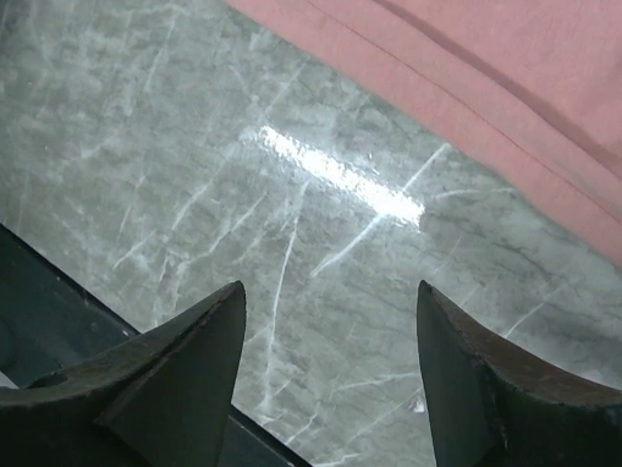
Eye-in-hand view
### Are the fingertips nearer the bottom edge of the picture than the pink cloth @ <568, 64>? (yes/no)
yes

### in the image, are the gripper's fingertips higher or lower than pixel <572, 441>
higher

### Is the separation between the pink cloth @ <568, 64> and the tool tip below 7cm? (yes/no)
no

